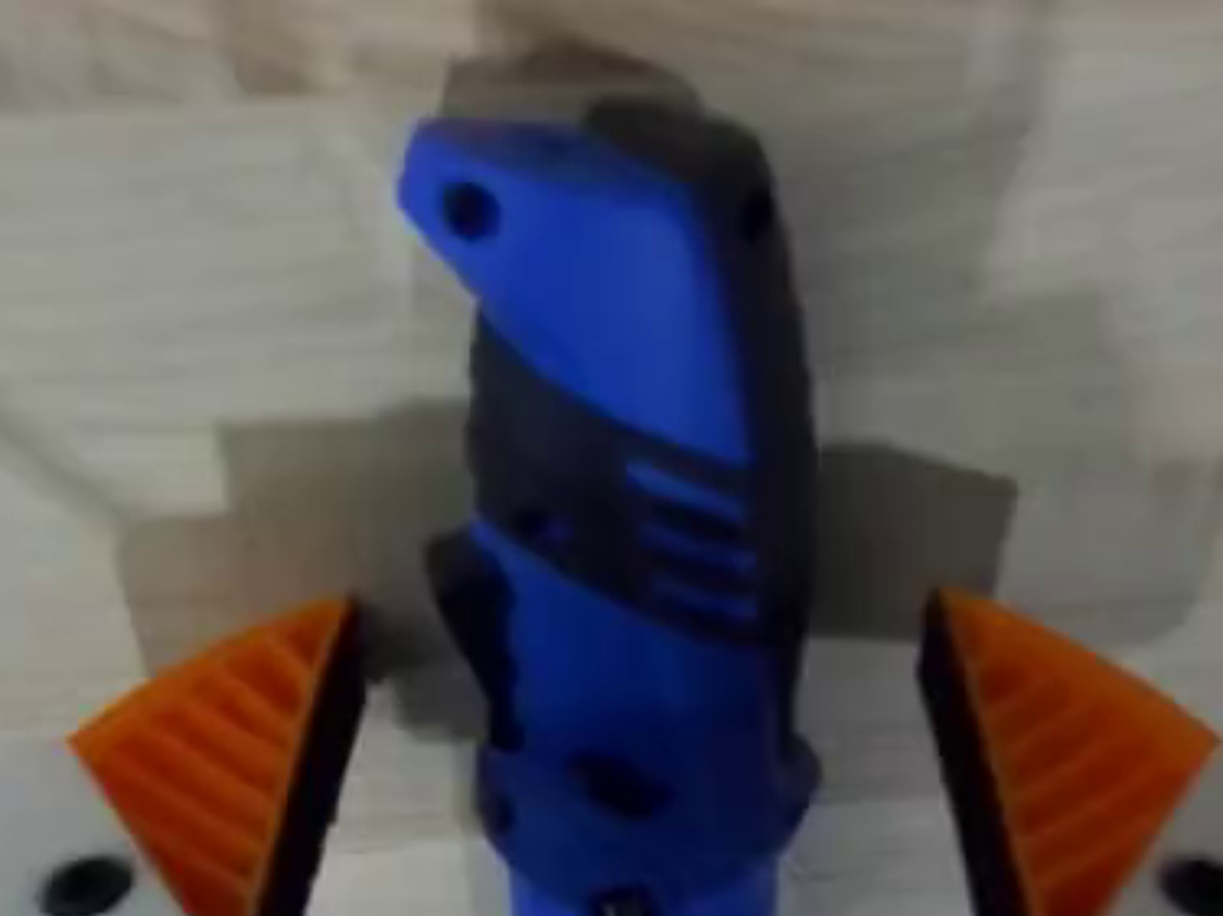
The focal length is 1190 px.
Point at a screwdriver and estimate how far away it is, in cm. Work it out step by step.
Pixel: (627, 620)
Opposite edges: (446, 620), (814, 593)
Size in pixels = √((814 − 446)² + (620 − 593)²) = 369 px
Physical size ≈ 5.2 cm
Distance from the camera = focal length × physical size / size in pixels = 1190 × 5.2 / 369 = 16.8 cm
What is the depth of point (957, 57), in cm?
15.8
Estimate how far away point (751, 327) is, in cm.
14.2
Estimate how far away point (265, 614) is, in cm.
19.8
